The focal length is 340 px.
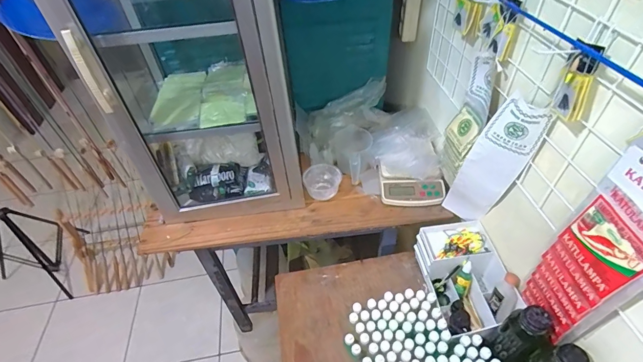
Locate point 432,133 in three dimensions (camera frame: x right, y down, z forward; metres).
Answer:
(0.299, -0.127, 0.926)

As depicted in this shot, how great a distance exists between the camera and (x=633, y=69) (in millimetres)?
398

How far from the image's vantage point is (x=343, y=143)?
3.121 ft

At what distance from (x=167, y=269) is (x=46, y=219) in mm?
626

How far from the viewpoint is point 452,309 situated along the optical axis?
28.69 inches

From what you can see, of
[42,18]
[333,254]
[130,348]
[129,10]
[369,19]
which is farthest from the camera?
[130,348]

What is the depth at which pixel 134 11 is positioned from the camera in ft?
2.546

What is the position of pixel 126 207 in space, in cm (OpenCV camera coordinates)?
(-96.8, 13.2, 170.2)

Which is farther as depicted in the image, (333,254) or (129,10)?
(333,254)

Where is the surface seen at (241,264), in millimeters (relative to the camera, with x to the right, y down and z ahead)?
(-389, 403, 1659)

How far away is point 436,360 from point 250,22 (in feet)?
2.243

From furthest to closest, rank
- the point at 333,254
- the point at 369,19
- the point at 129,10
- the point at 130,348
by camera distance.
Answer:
the point at 130,348, the point at 333,254, the point at 369,19, the point at 129,10

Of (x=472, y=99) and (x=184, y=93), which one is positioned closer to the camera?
(x=472, y=99)

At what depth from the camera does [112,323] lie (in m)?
1.549

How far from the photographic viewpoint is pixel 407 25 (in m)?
0.896

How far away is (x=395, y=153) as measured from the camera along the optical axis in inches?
35.47

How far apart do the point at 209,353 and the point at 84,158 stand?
969 millimetres

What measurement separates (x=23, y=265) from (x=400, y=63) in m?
1.979

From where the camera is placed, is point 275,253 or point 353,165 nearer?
point 353,165

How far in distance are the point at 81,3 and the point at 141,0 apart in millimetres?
185

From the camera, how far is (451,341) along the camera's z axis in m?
0.670

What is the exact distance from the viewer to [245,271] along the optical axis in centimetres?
165.6

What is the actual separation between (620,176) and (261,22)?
53.0 cm
